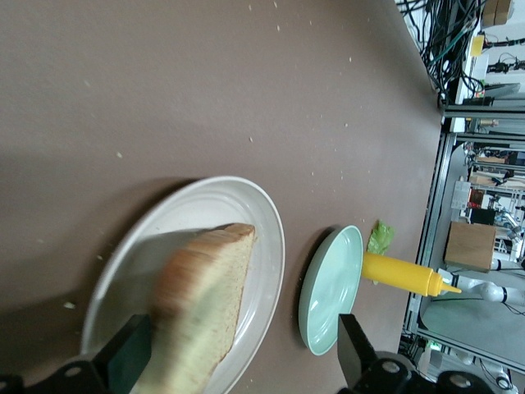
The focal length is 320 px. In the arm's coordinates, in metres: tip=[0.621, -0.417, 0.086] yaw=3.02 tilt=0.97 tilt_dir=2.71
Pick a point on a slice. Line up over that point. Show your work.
Slice: pixel (198, 295)
Going straight down, the gripper lands at: (201, 298)
Gap right in the picture ≈ -0.001 m
Gap up in the picture ≈ 0.004 m
Picture right, in the arm's axes = (cos(yaw), sin(yaw)) = (cos(3.02), sin(3.02)) = (-0.993, 0.121)
Picture up, in the arm's axes = (-sin(yaw), cos(yaw)) = (-0.121, -0.993)
Move = gap right × picture right + gap up × picture up = -0.001 × (-0.993, 0.121) + 0.004 × (-0.121, -0.993) = (0.001, -0.004) m
Goal = tip + move = (0.621, -0.417) + (0.001, -0.004) = (0.622, -0.421) m
Length of the move = √(0.001² + (-0.004)²) = 0.004 m
Already lined up (within 0.02 m)? 0.004 < 0.02, so yes
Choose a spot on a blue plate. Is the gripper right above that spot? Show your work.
Blue plate: pixel (329, 291)
Going straight down, the gripper lands at: (201, 298)
Gap right in the picture ≈ 0.311 m
Gap up in the picture ≈ -0.203 m, after correcting for the viewing angle (in raw pixels, the point is above the landing spot)
Picture right, in the arm's axes = (cos(yaw), sin(yaw)) = (cos(3.02), sin(3.02)) = (-0.993, 0.121)
Picture up, in the arm's axes = (-sin(yaw), cos(yaw)) = (-0.121, -0.993)
Move = gap right × picture right + gap up × picture up = 0.311 × (-0.993, 0.121) + (-0.203) × (-0.121, -0.993) = (-0.284, 0.239) m
Goal = tip + move = (0.621, -0.417) + (-0.284, 0.239) = (0.337, -0.178) m
Length of the move = √((-0.284)² + 0.239²) = 0.371 m
Lined up (within 0.02 m)? 0.371 ≥ 0.02, so no
